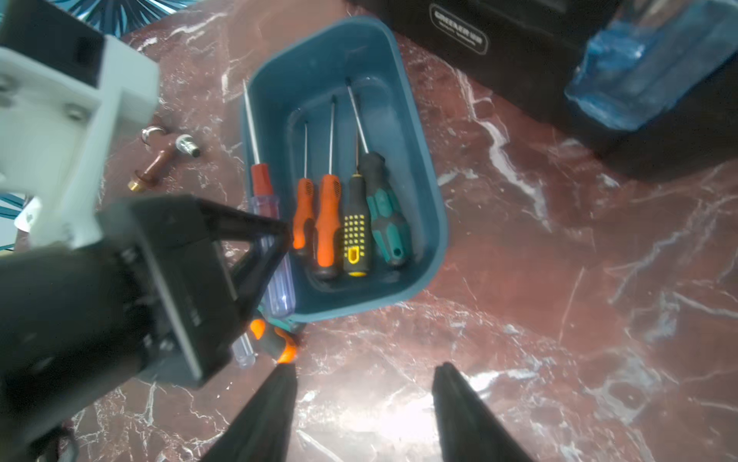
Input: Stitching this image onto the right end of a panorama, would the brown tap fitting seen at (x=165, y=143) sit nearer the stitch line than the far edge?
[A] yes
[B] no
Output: [A]
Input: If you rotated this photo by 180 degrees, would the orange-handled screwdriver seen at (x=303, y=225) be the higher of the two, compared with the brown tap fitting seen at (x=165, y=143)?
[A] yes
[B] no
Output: [A]
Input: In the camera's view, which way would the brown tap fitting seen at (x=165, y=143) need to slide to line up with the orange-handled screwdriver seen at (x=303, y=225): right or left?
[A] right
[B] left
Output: [A]
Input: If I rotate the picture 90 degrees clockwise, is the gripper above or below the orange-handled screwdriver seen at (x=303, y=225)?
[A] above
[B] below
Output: [B]
